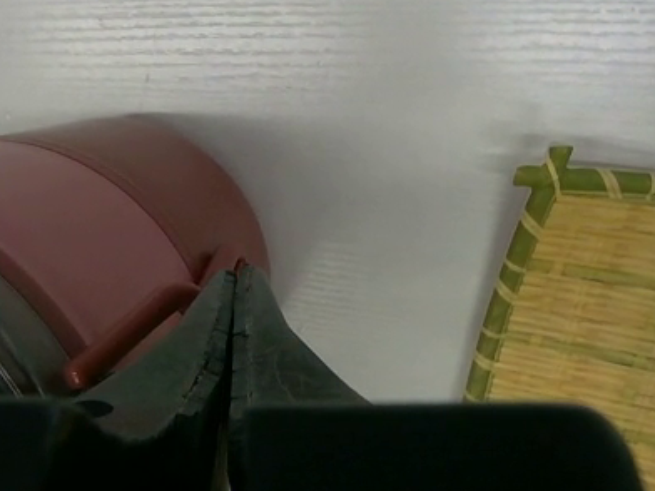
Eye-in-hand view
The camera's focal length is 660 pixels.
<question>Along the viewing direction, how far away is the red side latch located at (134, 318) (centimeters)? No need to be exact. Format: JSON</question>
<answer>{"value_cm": 15}</answer>
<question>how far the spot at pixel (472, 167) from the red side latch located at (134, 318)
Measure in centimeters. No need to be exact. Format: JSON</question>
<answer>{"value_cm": 17}</answer>
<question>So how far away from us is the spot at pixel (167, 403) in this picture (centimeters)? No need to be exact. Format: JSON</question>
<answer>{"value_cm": 8}</answer>
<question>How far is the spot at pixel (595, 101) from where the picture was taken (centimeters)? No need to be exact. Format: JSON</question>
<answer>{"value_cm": 26}</answer>
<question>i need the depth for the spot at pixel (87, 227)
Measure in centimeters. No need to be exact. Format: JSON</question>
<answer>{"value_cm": 17}</answer>
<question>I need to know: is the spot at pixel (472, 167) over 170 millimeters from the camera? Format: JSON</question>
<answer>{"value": true}</answer>
